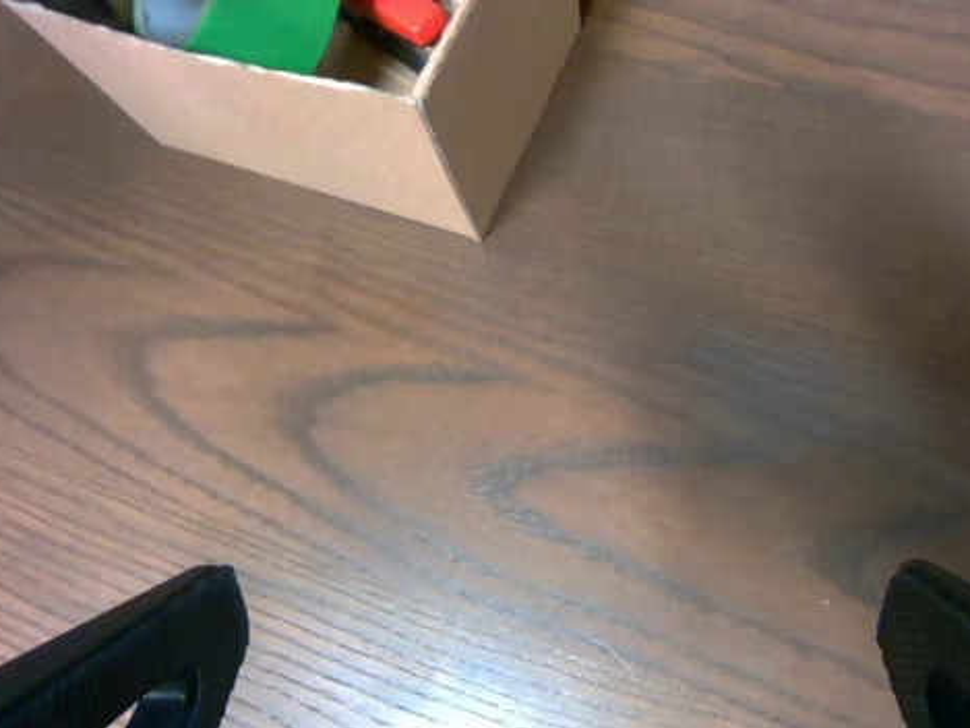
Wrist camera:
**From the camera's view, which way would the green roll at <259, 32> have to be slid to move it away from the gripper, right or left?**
left

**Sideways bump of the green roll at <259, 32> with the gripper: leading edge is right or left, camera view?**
left

